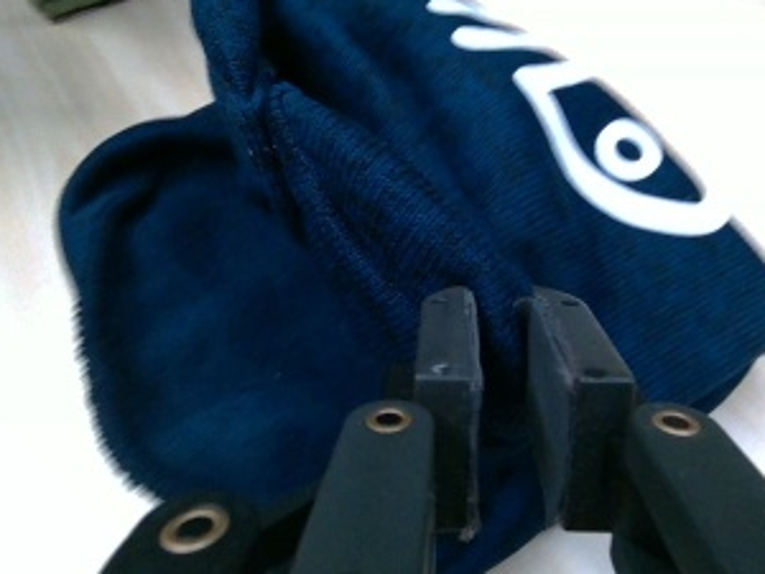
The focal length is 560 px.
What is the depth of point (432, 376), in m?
0.07
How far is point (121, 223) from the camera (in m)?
0.19
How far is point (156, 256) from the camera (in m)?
0.18
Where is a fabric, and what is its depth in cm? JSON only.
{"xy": [340, 184], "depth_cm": 10.8}
